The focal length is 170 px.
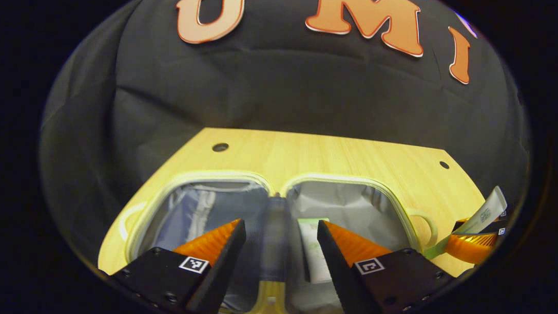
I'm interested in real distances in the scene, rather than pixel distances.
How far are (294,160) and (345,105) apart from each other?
0.253m

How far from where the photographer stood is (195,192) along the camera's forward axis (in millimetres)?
301

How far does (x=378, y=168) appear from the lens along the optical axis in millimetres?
426

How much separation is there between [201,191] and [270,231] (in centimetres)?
17.9

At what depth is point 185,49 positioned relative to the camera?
1.175ft

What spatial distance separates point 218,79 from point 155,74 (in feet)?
0.926

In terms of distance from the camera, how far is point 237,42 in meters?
0.351

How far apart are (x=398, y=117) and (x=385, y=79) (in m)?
0.172

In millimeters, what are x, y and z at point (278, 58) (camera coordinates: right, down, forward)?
(-3, -308, 381)

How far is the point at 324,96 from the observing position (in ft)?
1.471

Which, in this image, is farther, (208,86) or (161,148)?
(161,148)

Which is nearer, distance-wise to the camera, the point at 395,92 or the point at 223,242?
the point at 223,242

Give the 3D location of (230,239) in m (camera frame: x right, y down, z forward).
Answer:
(-0.037, 0.070, 0.106)

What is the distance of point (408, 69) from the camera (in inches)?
12.20

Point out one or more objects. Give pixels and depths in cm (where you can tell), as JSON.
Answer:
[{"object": "open suitcase", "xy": [407, 207]}, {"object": "tube", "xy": [314, 253], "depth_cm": 20.1}]

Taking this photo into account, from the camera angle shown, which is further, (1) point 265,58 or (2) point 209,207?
(1) point 265,58

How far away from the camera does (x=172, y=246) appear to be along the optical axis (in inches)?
7.74

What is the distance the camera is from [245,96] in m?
0.490
